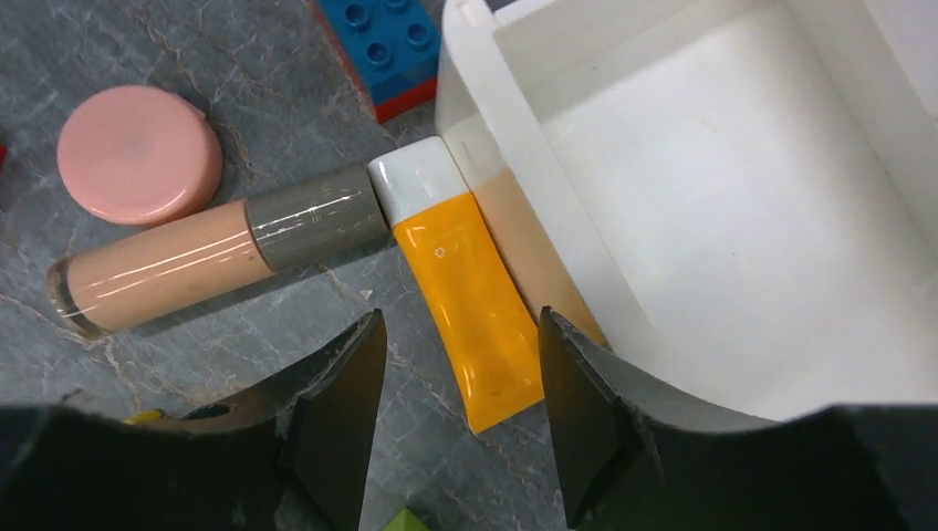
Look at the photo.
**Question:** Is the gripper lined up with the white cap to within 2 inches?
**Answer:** Yes.

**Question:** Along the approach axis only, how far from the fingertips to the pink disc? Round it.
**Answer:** Approx. 3 inches.

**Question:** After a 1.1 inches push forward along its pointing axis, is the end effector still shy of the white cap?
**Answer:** Yes.

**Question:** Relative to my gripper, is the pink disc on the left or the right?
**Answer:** Looks like left.

